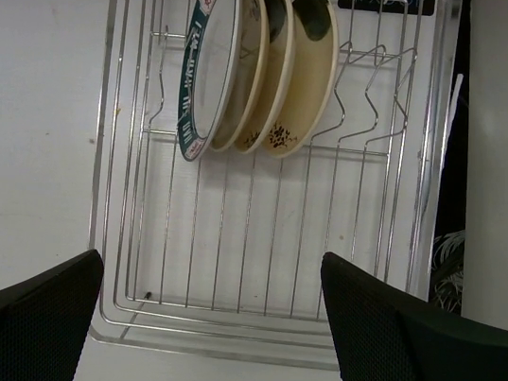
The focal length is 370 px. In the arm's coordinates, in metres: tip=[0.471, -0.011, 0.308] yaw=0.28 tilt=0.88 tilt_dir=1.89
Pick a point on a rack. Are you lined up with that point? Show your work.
Rack: at (213, 243)
Where the gripper would land if it went straight down: (233, 231)
Gap right in the image: about -0.025 m
Gap up in the image: about -0.015 m
Image right, in the arm's axes = (cos(yaw), sin(yaw)) = (cos(0.28), sin(0.28)) = (0.961, 0.276)
Image up, in the arm's axes = (-sin(yaw), cos(yaw)) = (-0.276, 0.961)
Move = gap right * image right + gap up * image up = -0.025 * (0.961, 0.276) + (-0.015) * (-0.276, 0.961) = (-0.020, -0.021) m
Goal = tip + move = (0.471, -0.011) + (-0.020, -0.021) = (0.451, -0.032) m
Distance to move = sqrt((-0.020)^2 + (-0.021)^2) = 0.029 m
Lined up (within 0.02 m)? 0.029 >= 0.02, so no
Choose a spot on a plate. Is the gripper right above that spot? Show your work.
Plate: at (215, 28)
Where the gripper would land if it went straight down: (233, 231)
Gap right in the image: about -0.018 m
Gap up in the image: about 0.200 m
Image right, in the arm's axes = (cos(yaw), sin(yaw)) = (cos(0.28), sin(0.28)) = (0.961, 0.276)
Image up, in the arm's axes = (-sin(yaw), cos(yaw)) = (-0.276, 0.961)
Move = gap right * image right + gap up * image up = -0.018 * (0.961, 0.276) + 0.200 * (-0.276, 0.961) = (-0.072, 0.187) m
Goal = tip + move = (0.471, -0.011) + (-0.072, 0.187) = (0.399, 0.176) m
Distance to move = sqrt((-0.072)^2 + 0.187^2) = 0.200 m
Lined up (within 0.02 m)? 0.200 >= 0.02, so no
